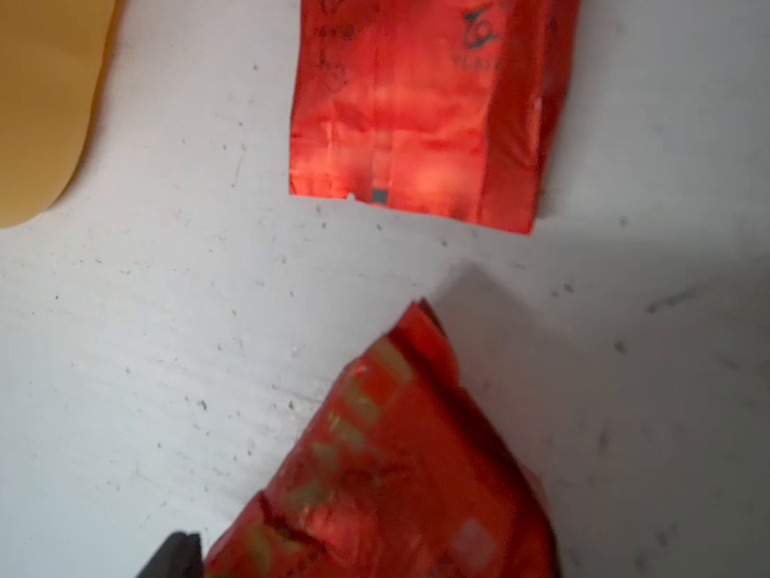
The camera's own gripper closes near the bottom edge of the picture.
**Question:** In the end effector's frame, what displacement reaches the twelfth bag at 382,509, in cm? Reply in plain English.
**Answer:** 1.0 centimeters right, 2.2 centimeters up and 0.8 centimeters back, relative to the hand.

